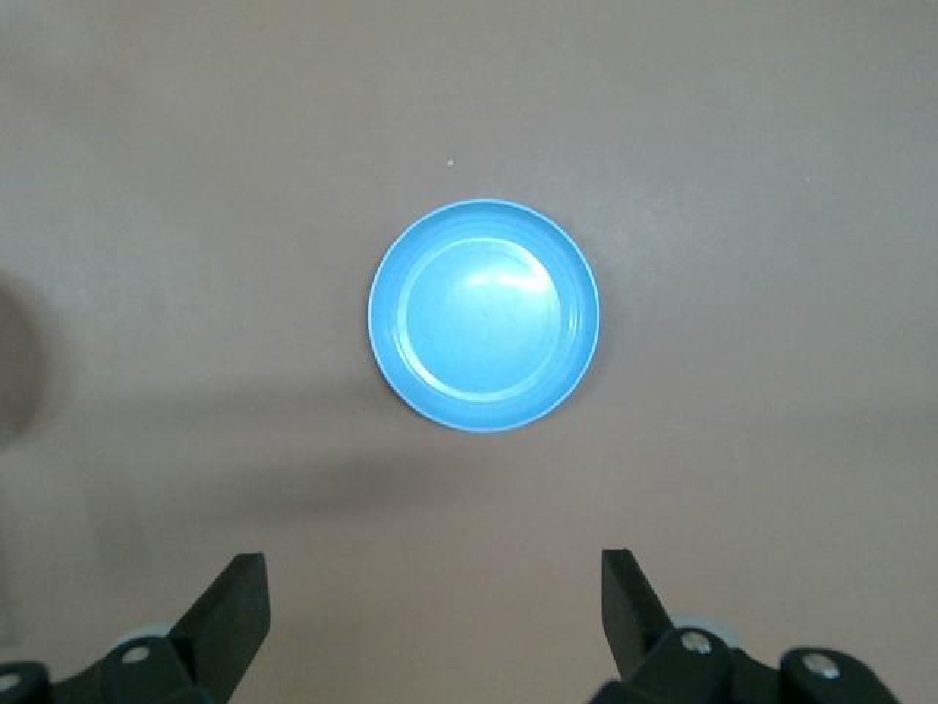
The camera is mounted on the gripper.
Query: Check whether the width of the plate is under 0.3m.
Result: Yes
